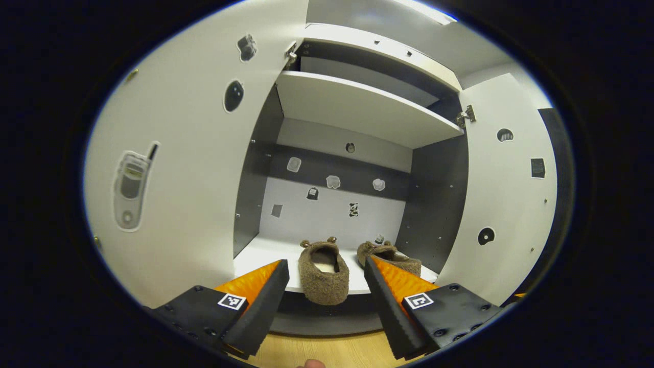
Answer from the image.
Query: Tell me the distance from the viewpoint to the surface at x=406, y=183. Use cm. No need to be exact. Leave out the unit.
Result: 60
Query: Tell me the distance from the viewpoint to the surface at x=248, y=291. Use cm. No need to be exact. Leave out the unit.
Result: 8
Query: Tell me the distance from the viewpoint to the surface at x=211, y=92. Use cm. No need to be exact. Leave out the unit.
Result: 11
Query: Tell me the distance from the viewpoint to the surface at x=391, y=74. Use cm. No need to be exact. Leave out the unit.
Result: 38
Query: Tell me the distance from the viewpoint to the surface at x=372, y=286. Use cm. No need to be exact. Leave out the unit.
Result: 11
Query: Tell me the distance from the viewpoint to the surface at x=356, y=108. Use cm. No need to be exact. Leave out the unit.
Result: 41
